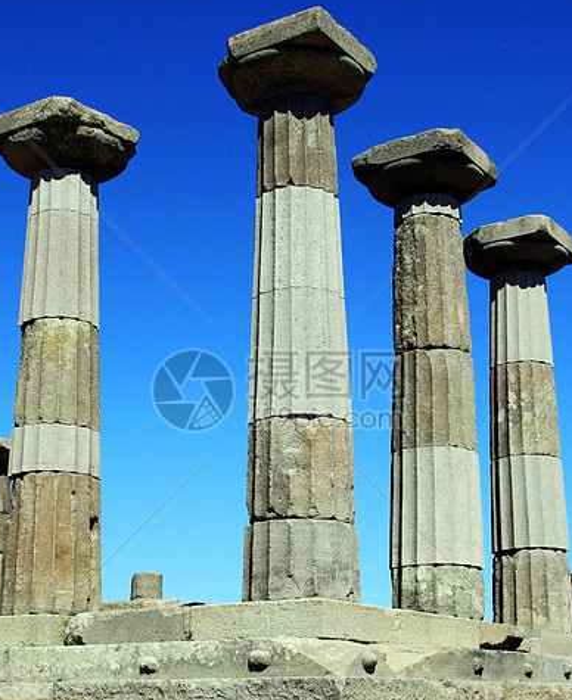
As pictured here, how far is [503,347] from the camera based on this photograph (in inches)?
803

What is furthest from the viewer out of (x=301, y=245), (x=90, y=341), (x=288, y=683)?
(x=90, y=341)

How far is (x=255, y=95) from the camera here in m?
13.4

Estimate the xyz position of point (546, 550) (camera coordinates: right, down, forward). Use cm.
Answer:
(451, 348, 1904)

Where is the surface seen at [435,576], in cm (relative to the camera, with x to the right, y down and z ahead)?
(210, 319, 1538)

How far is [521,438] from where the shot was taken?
19.8 metres

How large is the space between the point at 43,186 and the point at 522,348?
937cm

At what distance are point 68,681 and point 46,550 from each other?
3369mm

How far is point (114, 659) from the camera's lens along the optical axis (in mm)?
10830

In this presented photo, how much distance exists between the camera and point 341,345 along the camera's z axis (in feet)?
40.4

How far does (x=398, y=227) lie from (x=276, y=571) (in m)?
7.34

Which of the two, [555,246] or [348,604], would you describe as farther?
[555,246]

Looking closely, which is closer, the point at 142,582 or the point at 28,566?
the point at 28,566

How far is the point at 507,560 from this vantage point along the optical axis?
1934 cm

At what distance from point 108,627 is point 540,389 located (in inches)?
430

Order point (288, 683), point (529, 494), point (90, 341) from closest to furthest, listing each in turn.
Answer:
point (288, 683) < point (90, 341) < point (529, 494)

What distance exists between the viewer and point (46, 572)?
13.8m

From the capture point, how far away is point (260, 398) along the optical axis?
12159 millimetres

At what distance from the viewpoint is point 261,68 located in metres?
12.9

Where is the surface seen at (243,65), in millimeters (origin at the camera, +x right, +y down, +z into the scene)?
(-488, -3302, 12932)

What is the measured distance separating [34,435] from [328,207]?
16.2 feet

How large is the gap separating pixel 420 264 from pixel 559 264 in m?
4.97

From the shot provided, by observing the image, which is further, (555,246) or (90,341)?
(555,246)
